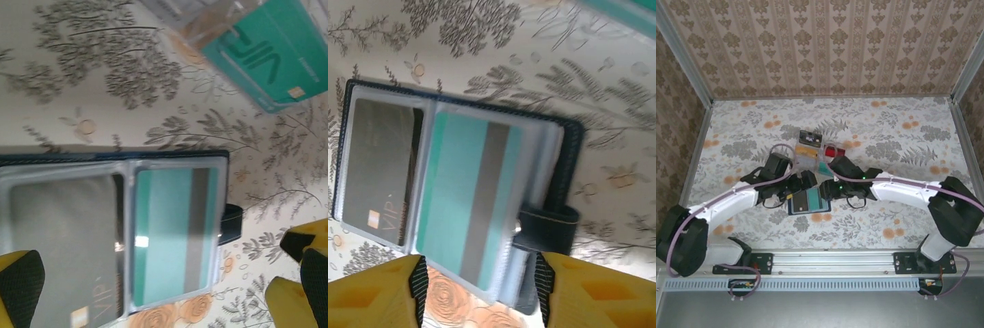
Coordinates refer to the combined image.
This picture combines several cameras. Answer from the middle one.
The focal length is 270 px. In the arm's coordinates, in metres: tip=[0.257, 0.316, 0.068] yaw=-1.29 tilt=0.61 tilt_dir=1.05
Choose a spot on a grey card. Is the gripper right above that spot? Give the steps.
Grey card: pixel (381, 167)
Where the gripper would land: (516, 235)
Offset right in the picture ≈ -0.088 m
Offset up in the picture ≈ 0.033 m
Picture right, in the arm's axes = (cos(yaw), sin(yaw)) = (cos(-1.29), sin(-1.29)) = (0.277, -0.961)
Picture up, in the arm's axes = (-sin(yaw), cos(yaw)) = (0.961, 0.277)
Move = offset right * picture right + offset up * picture up = -0.088 * (0.277, -0.961) + 0.033 * (0.961, 0.277) = (0.007, 0.094) m
New position = tip + move = (0.257, 0.316) + (0.007, 0.094) = (0.264, 0.410) m
Length of the move = sqrt(0.007^2 + 0.094^2) = 0.094 m
Lined up (within 0.02 m)? 0.094 >= 0.02, so no
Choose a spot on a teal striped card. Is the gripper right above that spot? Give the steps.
Teal striped card: pixel (462, 205)
Where the gripper would land: (516, 235)
Offset right in the picture ≈ -0.032 m
Offset up in the picture ≈ 0.012 m
Picture right, in the arm's axes = (cos(yaw), sin(yaw)) = (cos(-1.29), sin(-1.29)) = (0.277, -0.961)
Picture up, in the arm's axes = (-sin(yaw), cos(yaw)) = (0.961, 0.277)
Move = offset right * picture right + offset up * picture up = -0.032 * (0.277, -0.961) + 0.012 * (0.961, 0.277) = (0.003, 0.034) m
New position = tip + move = (0.257, 0.316) + (0.003, 0.034) = (0.260, 0.350) m
Length of the move = sqrt(0.003^2 + 0.034^2) = 0.034 m
Lined up (within 0.02 m)? 0.034 >= 0.02, so no
